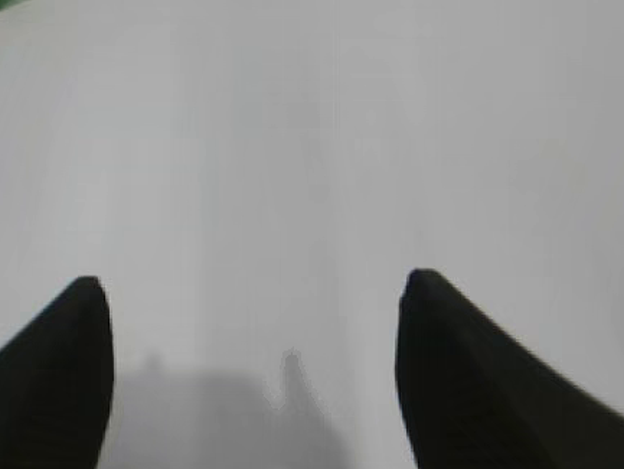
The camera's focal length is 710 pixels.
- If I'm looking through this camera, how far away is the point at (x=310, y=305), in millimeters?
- ~307 millimeters
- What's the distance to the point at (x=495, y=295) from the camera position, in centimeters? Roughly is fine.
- ~32 centimeters
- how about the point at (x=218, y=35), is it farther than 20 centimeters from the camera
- Yes
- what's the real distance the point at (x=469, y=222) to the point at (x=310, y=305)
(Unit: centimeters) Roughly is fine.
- ~9 centimeters
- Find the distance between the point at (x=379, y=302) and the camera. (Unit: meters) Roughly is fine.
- ~0.31 meters
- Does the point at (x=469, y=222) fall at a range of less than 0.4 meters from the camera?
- Yes
